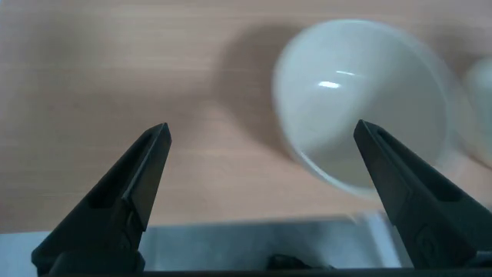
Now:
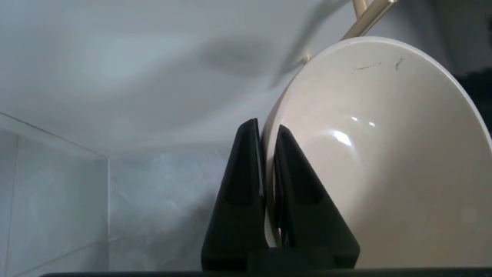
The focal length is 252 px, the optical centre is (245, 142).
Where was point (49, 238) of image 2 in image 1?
out of view
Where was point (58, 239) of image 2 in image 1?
out of view
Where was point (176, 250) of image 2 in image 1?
out of view
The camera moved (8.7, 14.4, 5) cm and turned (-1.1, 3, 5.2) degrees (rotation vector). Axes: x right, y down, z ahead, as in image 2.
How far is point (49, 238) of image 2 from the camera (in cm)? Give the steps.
Match in image 1: out of view, so can't triangulate
Depth by eye ≈ 46.8 cm
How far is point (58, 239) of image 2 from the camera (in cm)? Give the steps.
Match in image 1: out of view, so can't triangulate
Depth by eye ≈ 49.1 cm
